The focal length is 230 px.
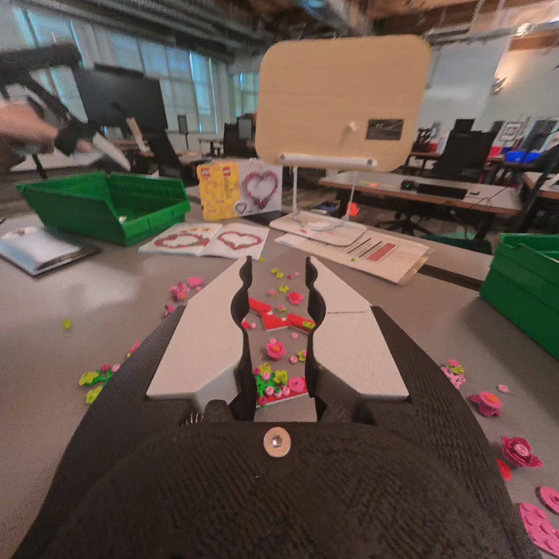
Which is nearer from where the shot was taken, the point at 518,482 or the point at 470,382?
the point at 518,482

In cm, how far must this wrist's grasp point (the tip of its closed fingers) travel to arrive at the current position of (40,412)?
26.3

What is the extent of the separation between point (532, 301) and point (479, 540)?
0.390 meters

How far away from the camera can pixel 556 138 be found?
2.381 m

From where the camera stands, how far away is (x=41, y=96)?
1.123 ft

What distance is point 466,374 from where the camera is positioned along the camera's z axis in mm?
259

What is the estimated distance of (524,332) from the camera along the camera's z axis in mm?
314

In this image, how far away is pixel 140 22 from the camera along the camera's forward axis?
4.745 m

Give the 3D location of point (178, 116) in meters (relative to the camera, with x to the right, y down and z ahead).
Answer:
(-1.826, -2.952, 4.258)

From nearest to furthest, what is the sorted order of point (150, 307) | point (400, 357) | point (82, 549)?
point (82, 549) → point (400, 357) → point (150, 307)

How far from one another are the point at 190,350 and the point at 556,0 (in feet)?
24.399

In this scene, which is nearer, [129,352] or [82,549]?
[82,549]

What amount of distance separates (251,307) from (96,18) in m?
7.156

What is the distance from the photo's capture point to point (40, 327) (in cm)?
29.9

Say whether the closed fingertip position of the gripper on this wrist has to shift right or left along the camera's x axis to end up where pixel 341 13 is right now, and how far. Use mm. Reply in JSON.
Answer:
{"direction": "right", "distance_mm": 1039}

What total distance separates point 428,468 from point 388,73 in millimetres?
636

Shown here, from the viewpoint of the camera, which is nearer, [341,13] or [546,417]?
[546,417]

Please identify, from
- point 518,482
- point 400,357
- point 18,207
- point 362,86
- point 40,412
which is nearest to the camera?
point 400,357

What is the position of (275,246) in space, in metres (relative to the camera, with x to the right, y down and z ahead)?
(-0.008, -0.074, 0.524)

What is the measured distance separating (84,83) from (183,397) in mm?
6663

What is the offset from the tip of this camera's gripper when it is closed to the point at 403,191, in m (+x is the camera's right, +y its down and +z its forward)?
(0.808, -0.564, 1.379)

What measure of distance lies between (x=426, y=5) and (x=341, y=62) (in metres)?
6.785

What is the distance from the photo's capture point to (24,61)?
33.1 centimetres

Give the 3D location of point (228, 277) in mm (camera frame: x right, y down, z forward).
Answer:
(-25, -1, 112)

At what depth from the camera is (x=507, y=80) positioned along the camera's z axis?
4.522 metres

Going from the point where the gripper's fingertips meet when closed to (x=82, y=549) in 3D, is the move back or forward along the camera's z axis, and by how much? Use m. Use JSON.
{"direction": "back", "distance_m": 0.116}

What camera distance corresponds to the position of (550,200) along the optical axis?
50.63 inches
